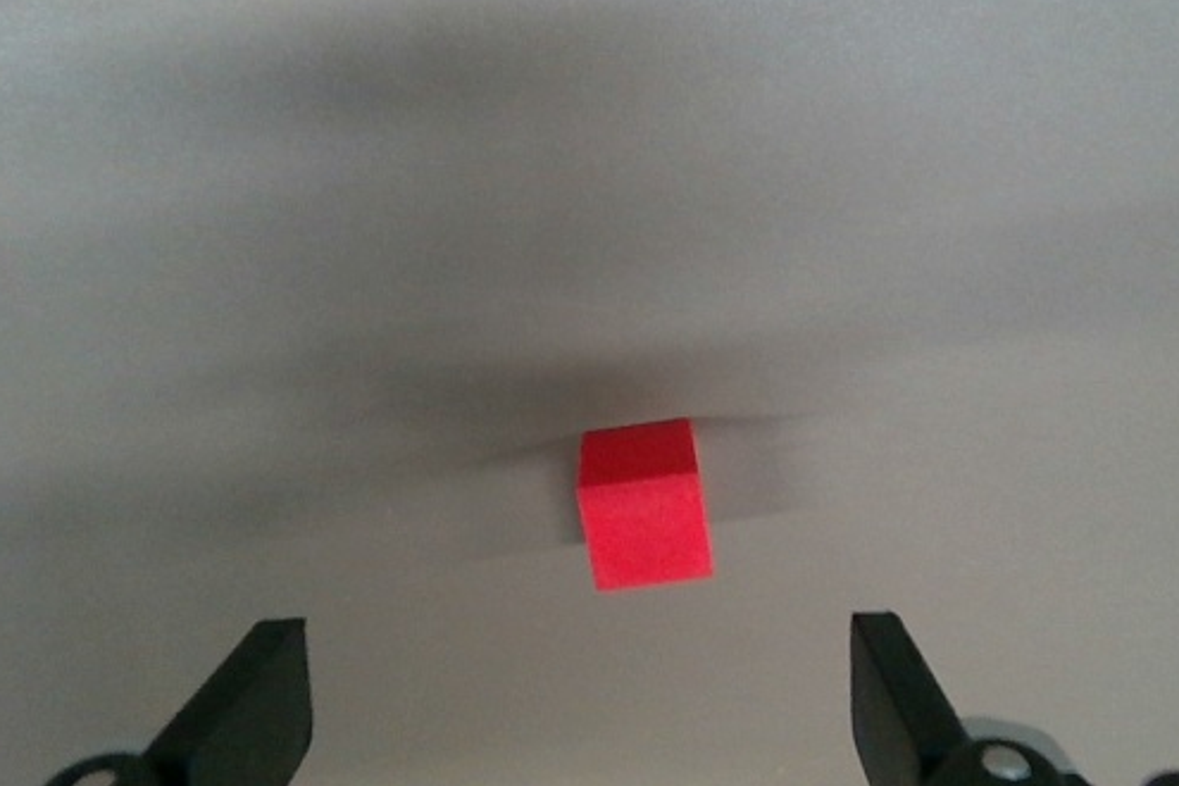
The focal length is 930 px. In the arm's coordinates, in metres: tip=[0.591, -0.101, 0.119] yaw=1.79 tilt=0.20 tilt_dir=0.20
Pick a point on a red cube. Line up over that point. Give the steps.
Red cube: at (644, 498)
Where the gripper would land: (602, 363)
Gap right in the picture ~ 0.011 m
Gap up in the picture ~ -0.027 m
Picture right, in the arm's axes = (cos(yaw), sin(yaw)) = (cos(1.79), sin(1.79)) = (-0.217, 0.976)
Picture up, in the arm's axes = (-sin(yaw), cos(yaw)) = (-0.976, -0.217)
Move = gap right * picture right + gap up * picture up = 0.011 * (-0.217, 0.976) + (-0.027) * (-0.976, -0.217) = (0.024, 0.017) m
New position = tip + move = (0.591, -0.101) + (0.024, 0.017) = (0.615, -0.084) m
Distance to move = sqrt(0.024**2 + 0.017**2) = 0.029 m
Already lined up (within 0.02 m)? 0.029 >= 0.02, so no
